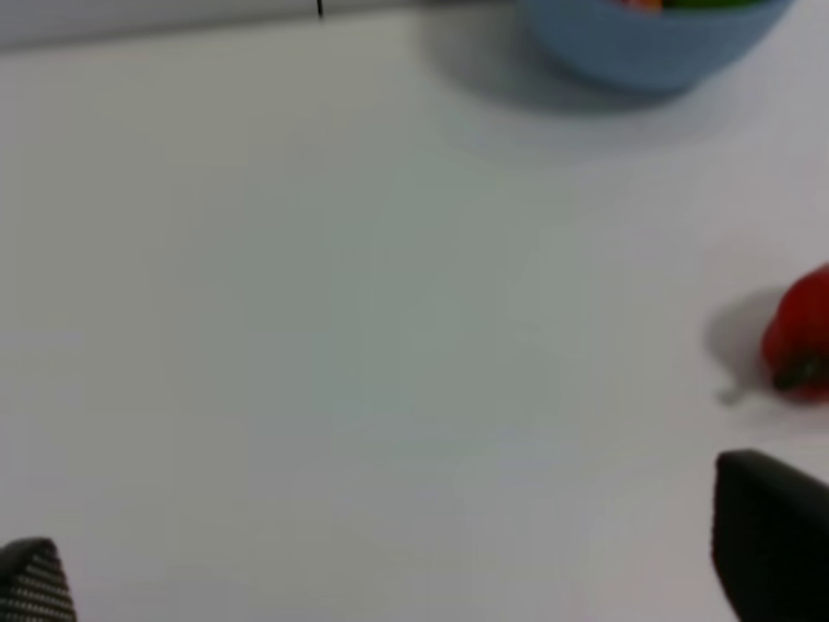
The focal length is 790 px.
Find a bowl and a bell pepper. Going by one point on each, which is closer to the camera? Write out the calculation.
Bowl: at (647, 46), depth: about 50.2 cm
Bell pepper: at (801, 332), depth: about 39.2 cm
Comparison: 39.2 < 50.2
Answer: bell pepper
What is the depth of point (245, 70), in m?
0.597
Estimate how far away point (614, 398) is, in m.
0.409
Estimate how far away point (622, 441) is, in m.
0.393
